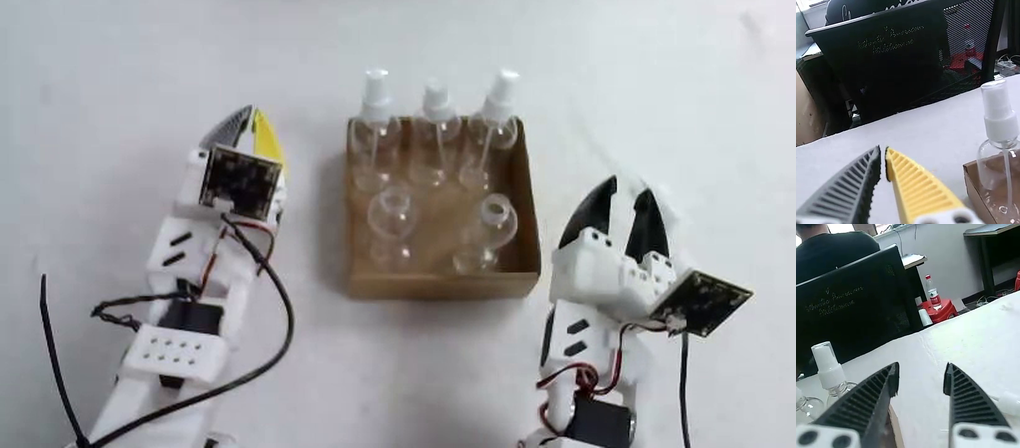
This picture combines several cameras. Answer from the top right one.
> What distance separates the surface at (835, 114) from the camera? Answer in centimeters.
about 142.3 centimeters
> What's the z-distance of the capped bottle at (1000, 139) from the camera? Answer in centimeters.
about 16.4 centimeters
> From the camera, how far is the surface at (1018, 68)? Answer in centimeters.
about 169.5 centimeters
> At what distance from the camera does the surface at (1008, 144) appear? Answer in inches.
about 6.5 inches
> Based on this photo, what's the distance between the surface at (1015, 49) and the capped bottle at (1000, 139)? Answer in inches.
about 72.3 inches
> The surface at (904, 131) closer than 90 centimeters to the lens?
yes
